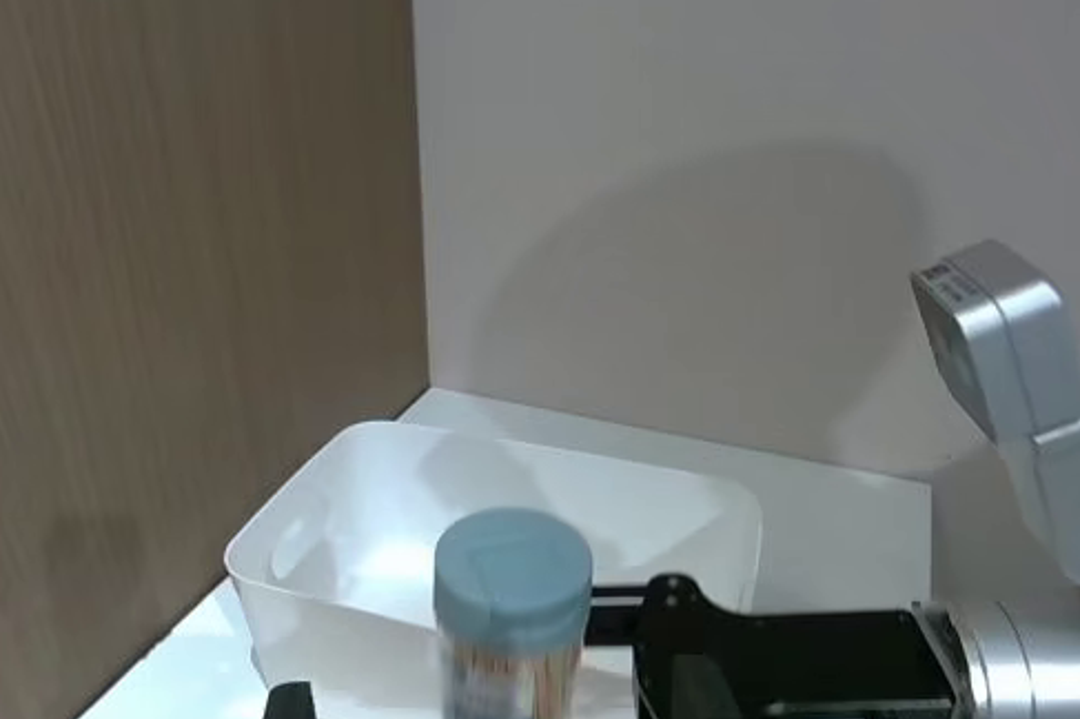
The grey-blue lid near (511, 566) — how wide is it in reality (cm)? My estimate is 4.7 cm.
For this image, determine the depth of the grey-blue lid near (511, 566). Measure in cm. About 27.1 cm.
